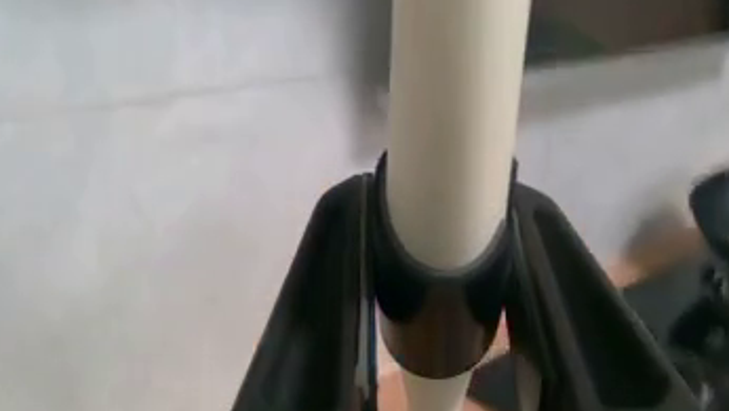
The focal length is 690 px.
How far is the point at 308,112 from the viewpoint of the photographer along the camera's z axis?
76.7 cm

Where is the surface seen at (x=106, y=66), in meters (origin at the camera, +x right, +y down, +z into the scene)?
(-0.224, -0.120, 0.609)

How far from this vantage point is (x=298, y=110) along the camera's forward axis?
757 millimetres

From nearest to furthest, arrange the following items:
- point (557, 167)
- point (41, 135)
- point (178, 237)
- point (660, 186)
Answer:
point (41, 135), point (178, 237), point (557, 167), point (660, 186)

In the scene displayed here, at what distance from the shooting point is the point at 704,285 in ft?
3.252

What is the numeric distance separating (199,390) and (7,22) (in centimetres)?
42.3

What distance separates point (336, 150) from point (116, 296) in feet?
0.951

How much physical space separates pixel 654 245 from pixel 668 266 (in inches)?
4.00

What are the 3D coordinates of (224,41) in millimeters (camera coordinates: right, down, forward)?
(-135, -158, 677)

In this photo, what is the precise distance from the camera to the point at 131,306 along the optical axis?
0.685 meters

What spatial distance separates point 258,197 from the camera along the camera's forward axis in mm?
750

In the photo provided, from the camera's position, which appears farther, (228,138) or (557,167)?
(557,167)

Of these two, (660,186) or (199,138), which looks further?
(660,186)

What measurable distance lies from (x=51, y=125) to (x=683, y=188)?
1088 millimetres

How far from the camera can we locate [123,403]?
707 millimetres

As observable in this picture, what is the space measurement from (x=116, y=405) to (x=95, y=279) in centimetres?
14.5

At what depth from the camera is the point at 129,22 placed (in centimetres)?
61.3

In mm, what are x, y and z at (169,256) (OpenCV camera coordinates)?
(-196, 51, 699)

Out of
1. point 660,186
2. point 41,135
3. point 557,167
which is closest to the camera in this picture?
point 41,135

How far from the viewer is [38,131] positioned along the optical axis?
58.6 centimetres

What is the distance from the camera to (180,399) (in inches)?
29.67

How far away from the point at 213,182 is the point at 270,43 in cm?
15.3

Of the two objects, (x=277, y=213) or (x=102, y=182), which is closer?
(x=102, y=182)
